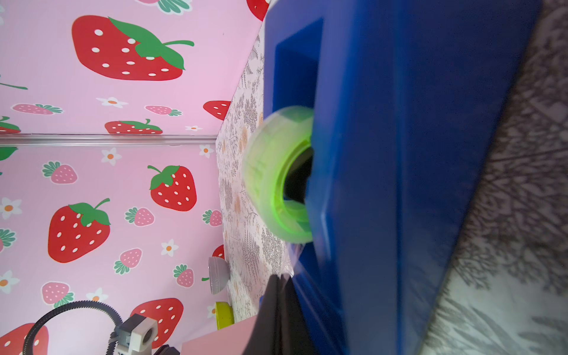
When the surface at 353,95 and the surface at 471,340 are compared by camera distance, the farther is the surface at 471,340.
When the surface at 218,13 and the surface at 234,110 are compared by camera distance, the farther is the surface at 234,110.
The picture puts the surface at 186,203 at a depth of 83.8 centimeters.
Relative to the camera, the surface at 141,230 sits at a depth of 76.7 centimeters.
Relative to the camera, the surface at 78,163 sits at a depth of 71.1 centimeters.
